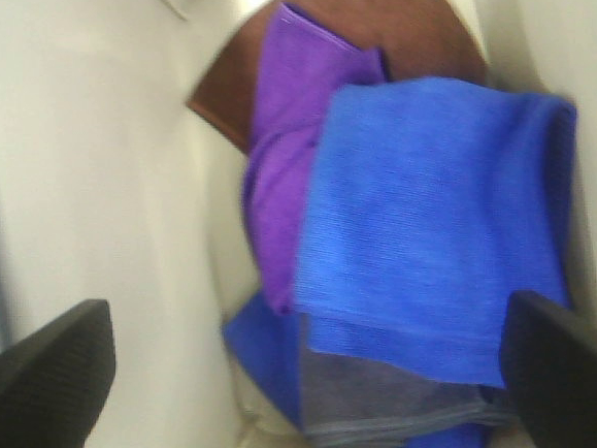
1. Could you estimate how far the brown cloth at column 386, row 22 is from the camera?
Around 33.0 centimetres.
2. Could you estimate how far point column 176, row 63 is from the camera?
Around 38.1 centimetres.
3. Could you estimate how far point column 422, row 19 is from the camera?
Around 32.7 centimetres.
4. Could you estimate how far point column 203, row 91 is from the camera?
Around 37.6 centimetres.
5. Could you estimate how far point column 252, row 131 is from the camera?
Around 36.0 centimetres.
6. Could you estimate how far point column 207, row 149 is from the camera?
Around 38.2 centimetres.
